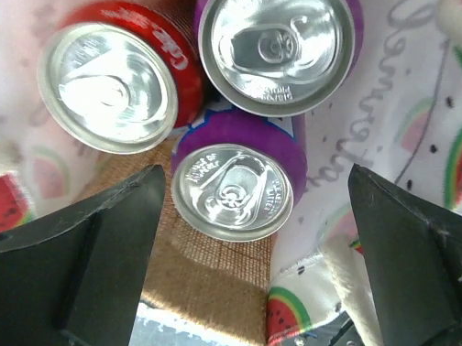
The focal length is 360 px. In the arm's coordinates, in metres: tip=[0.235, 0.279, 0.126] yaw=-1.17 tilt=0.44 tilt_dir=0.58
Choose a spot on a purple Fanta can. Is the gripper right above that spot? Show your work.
Purple Fanta can: at (238, 161)
Going straight down, the gripper lands at: (256, 171)
Gap right in the picture ≈ -0.007 m
Gap up in the picture ≈ 0.004 m
Picture right, in the arm's axes = (cos(yaw), sin(yaw)) = (cos(-1.17), sin(-1.17)) = (0.390, -0.921)
Picture up, in the arm's axes = (-sin(yaw), cos(yaw)) = (0.921, 0.390)
Move = gap right · picture right + gap up · picture up = -0.007 · (0.390, -0.921) + 0.004 · (0.921, 0.390) = (0.001, 0.008) m
New position = tip + move = (0.235, 0.279) + (0.001, 0.008) = (0.236, 0.287) m
Distance to move = √(0.001² + 0.008²) = 0.008 m
Lined up (within 0.02 m)? 0.008 < 0.02, so yes
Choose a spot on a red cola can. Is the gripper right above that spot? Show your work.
Red cola can: at (120, 70)
Going straight down, the gripper lands at: (256, 171)
Gap right in the picture ≈ -0.050 m
Gap up in the picture ≈ 0.043 m
Picture right, in the arm's axes = (cos(yaw), sin(yaw)) = (cos(-1.17), sin(-1.17)) = (0.390, -0.921)
Picture up, in the arm's axes = (-sin(yaw), cos(yaw)) = (0.921, 0.390)
Move = gap right · picture right + gap up · picture up = -0.050 · (0.390, -0.921) + 0.043 · (0.921, 0.390) = (0.020, 0.063) m
New position = tip + move = (0.235, 0.279) + (0.020, 0.063) = (0.255, 0.342) m
Distance to move = √(0.020² + 0.063²) = 0.066 m
Lined up (within 0.02 m)? 0.066 ≥ 0.02, so no
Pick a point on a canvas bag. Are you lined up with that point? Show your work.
Canvas bag: at (191, 264)
Going straight down, the gripper lands at: (256, 171)
Gap right in the picture ≈ -0.028 m
Gap up in the picture ≈ -0.043 m
Picture right, in the arm's axes = (cos(yaw), sin(yaw)) = (cos(-1.17), sin(-1.17)) = (0.390, -0.921)
Picture up, in the arm's axes = (-sin(yaw), cos(yaw)) = (0.921, 0.390)
Move = gap right · picture right + gap up · picture up = -0.028 · (0.390, -0.921) + (-0.043) · (0.921, 0.390) = (-0.051, 0.009) m
New position = tip + move = (0.235, 0.279) + (-0.051, 0.009) = (0.184, 0.288) m
Distance to move = √((-0.051)² + 0.009²) = 0.052 m
Lined up (within 0.02 m)? 0.052 ≥ 0.02, so no
